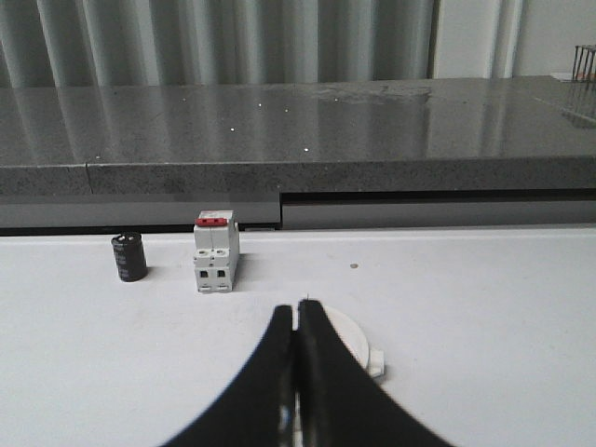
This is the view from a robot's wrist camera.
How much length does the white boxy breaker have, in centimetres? 8.3
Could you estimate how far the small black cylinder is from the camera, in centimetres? 48.1
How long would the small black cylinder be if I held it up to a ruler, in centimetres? 5.2
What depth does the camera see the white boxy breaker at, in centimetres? 46.0
